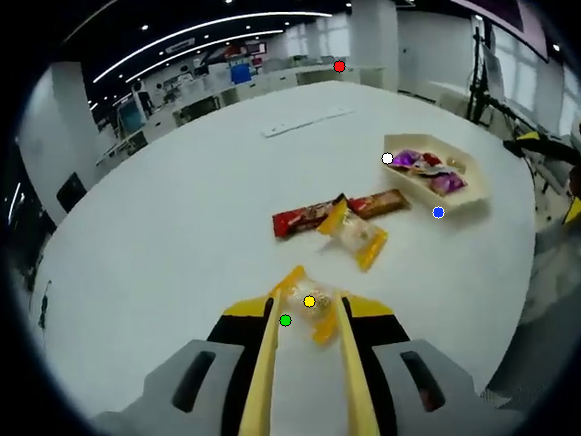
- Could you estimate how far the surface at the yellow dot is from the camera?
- From where the picture was taken, the surface at the yellow dot is about 149 mm away.
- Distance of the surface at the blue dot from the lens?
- From the viewpoint of this photo, the surface at the blue dot is 208 mm away.
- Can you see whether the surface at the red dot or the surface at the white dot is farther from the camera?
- Of the surface at the red dot and the surface at the white dot, the one farther from the camera is the surface at the red dot.
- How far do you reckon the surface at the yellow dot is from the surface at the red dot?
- The surface at the yellow dot and the surface at the red dot sit about 3345 mm from each other.
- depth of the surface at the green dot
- From the viewpoint of this photo, the surface at the green dot is 160 mm away.
